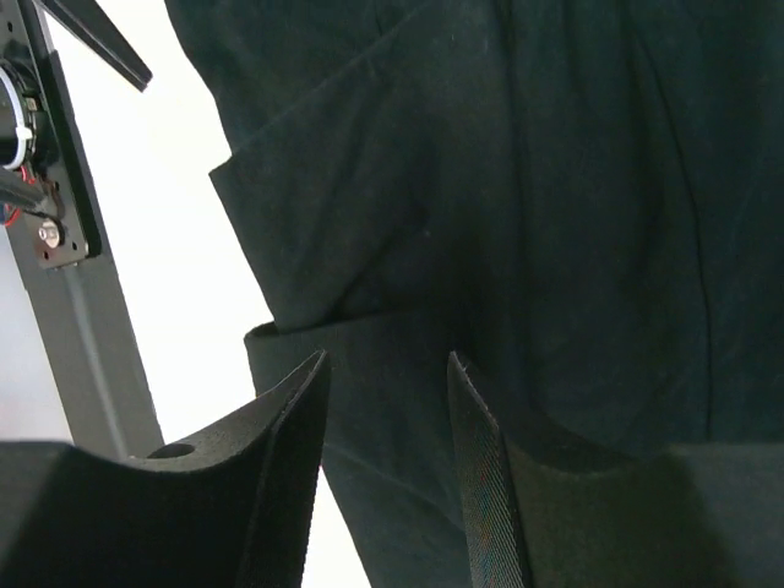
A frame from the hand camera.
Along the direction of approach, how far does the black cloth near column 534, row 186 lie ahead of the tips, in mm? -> 55 mm
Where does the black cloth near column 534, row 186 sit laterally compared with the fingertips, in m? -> right 0.050 m
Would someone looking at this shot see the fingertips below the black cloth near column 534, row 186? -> yes
